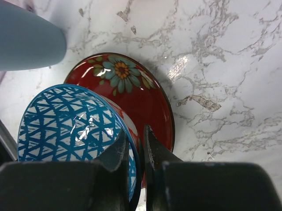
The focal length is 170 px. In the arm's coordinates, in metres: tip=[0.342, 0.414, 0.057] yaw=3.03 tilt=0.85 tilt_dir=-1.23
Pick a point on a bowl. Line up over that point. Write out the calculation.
Bowl: pixel (66, 127)
Spot straight below the gripper: (151, 122)
Offset right in the image ≈ -0.073 m
Offset up in the image ≈ -0.002 m
Image right, in the arm's axes = (cos(yaw), sin(yaw)) = (cos(3.03), sin(3.03)) = (-0.994, 0.111)
Image up, in the arm's axes = (-sin(yaw), cos(yaw)) = (-0.111, -0.994)
Move = offset right × image right + offset up × image up = -0.073 × (-0.994, 0.111) + (-0.002) × (-0.111, -0.994) = (0.073, -0.006) m
Goal = tip + move = (0.342, 0.414) + (0.073, -0.006) = (0.415, 0.408) m
Distance to move = √(0.073² + (-0.006)²) = 0.073 m
Lined up before moving (within 0.02 m)? 0.073 ≥ 0.02, so no
